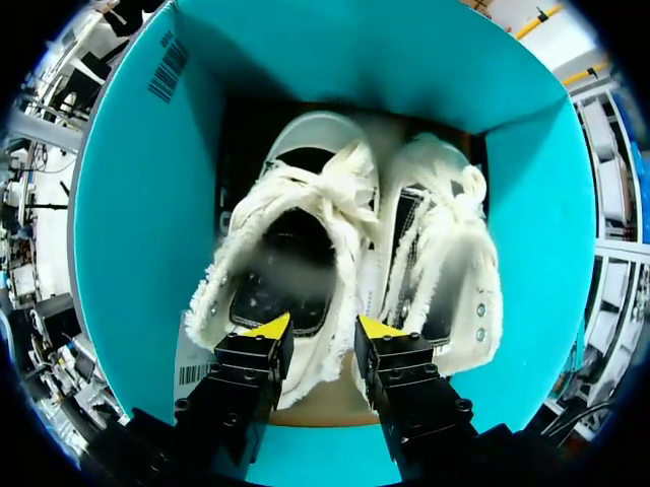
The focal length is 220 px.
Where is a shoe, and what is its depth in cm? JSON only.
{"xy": [303, 227], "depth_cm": 13.5}
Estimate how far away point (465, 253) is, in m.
0.128
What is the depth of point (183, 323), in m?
0.110
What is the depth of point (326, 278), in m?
0.134
